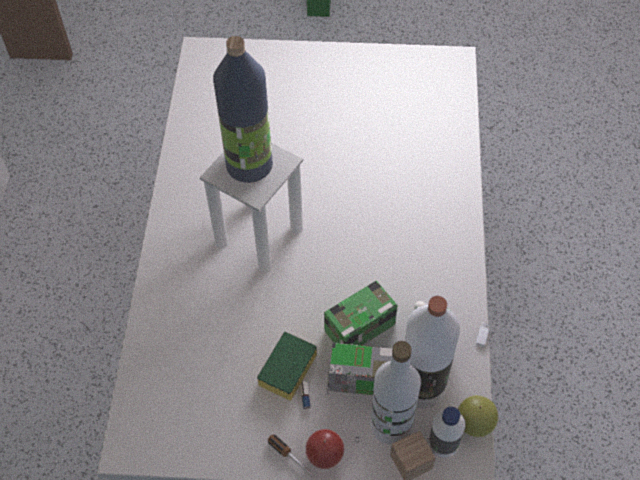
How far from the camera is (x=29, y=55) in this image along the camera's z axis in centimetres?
322.8

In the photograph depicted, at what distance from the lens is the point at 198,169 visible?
6.601ft

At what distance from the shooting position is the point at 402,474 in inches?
63.65

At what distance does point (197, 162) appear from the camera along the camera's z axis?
2023 millimetres

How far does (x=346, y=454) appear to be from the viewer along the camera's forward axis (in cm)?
165.2

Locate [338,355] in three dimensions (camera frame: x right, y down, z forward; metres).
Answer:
(0.033, 0.209, 1.675)

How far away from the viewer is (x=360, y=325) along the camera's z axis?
1709mm

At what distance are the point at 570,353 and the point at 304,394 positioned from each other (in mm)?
1155

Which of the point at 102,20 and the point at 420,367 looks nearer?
the point at 420,367

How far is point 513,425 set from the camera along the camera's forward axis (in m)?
2.479

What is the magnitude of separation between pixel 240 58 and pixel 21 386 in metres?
1.455

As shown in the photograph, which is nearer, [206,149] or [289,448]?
[289,448]

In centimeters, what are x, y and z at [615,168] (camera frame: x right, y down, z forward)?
(94.4, -22.8, 295.6)

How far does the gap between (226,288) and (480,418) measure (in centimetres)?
56.2

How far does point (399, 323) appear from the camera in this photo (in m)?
1.798

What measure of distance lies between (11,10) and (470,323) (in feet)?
6.685
